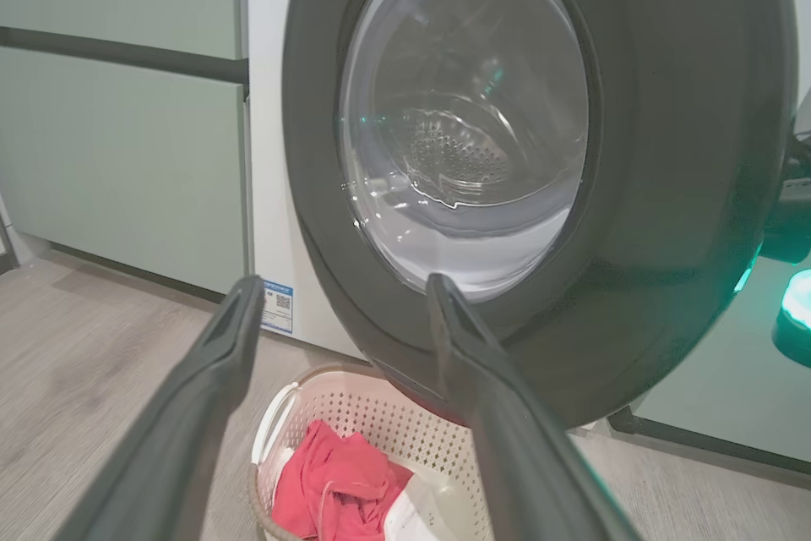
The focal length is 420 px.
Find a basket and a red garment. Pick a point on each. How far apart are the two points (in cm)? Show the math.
Basket: pixel (339, 394), depth ≈ 58.9 cm
Red garment: pixel (343, 483), depth ≈ 47.2 cm
Gap in the image plane ≈ 5.9 cm
Depth gap = 58.9 − 47.2 = 11.7 cm
Straight-line distance = √(gap in the image plane² + depth gap²) = √(5.9² + 11.7²) = 13.1 cm
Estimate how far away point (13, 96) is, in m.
0.704
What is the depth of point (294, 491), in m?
0.483
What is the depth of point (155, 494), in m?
0.057
